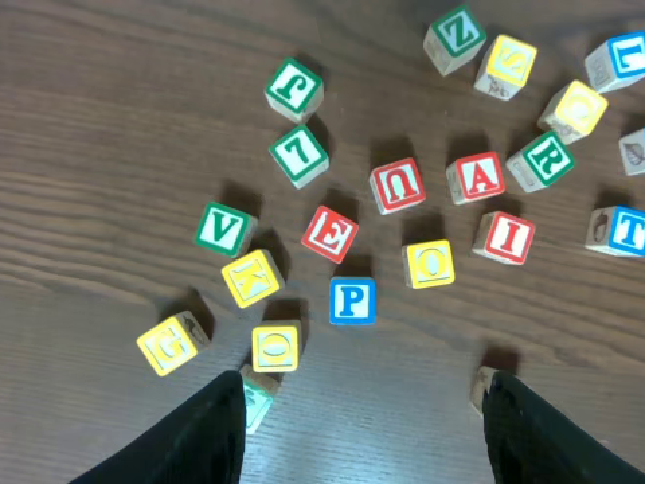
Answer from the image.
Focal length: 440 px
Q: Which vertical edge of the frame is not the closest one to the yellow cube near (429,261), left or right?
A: Left.
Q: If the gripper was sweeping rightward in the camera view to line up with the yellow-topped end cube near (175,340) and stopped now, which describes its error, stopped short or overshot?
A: Overshot.
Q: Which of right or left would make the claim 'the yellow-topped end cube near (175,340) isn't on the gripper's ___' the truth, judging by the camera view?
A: Right.
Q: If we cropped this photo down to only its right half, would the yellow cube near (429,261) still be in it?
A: Yes.
